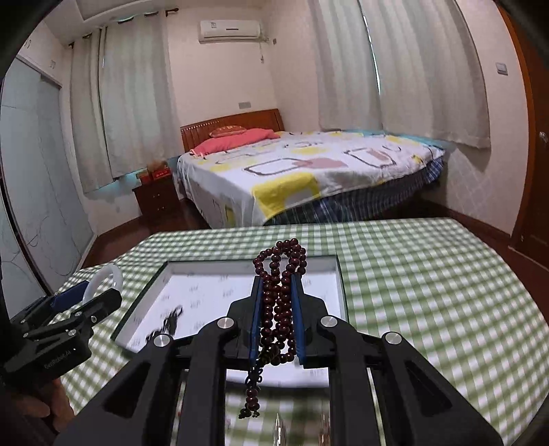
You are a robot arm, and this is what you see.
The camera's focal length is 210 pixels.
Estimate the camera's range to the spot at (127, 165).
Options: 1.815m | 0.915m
1.815m
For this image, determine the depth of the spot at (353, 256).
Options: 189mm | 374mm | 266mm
374mm
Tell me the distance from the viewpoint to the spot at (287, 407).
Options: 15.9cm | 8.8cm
15.9cm
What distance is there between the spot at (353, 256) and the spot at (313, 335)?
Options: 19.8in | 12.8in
12.8in
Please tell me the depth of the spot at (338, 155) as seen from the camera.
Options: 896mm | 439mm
896mm
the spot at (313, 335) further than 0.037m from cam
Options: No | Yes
Yes
